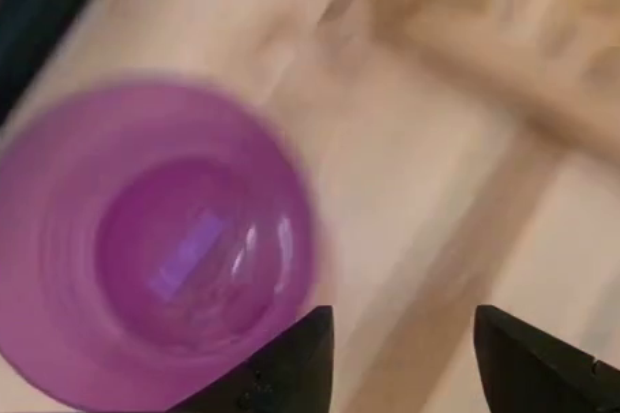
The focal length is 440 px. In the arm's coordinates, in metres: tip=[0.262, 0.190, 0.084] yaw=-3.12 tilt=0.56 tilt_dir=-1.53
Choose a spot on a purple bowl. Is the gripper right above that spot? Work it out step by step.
Purple bowl: at (149, 239)
Going straight down, the gripper lands at: (391, 334)
Offset right in the image ≈ -0.104 m
Offset up in the image ≈ 0.041 m
Image right, in the arm's axes = (cos(yaw), sin(yaw)) = (cos(-3.12), sin(-3.12)) = (-1.000, -0.022)
Image up, in the arm's axes = (-sin(yaw), cos(yaw)) = (0.022, -1.000)
Move = offset right * image right + offset up * image up = -0.104 * (-1.000, -0.022) + 0.041 * (0.022, -1.000) = (0.105, -0.039) m
New position = tip + move = (0.262, 0.190) + (0.105, -0.039) = (0.367, 0.151) m
Distance to move = sqrt(0.105^2 + (-0.039)^2) = 0.112 m
Lined up (within 0.02 m)? 0.112 >= 0.02, so no
